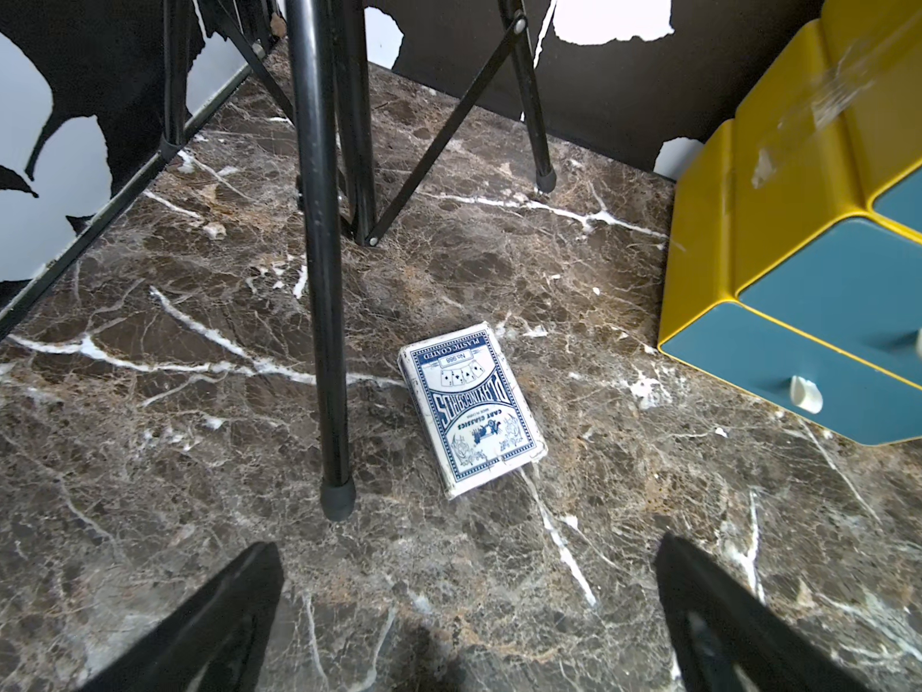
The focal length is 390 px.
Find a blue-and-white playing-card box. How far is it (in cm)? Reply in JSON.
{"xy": [482, 428], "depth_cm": 23.7}
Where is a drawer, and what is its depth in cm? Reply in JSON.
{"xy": [732, 342], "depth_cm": 27.4}
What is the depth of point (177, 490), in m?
0.209
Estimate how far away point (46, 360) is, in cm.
22.4
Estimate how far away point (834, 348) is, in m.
0.245
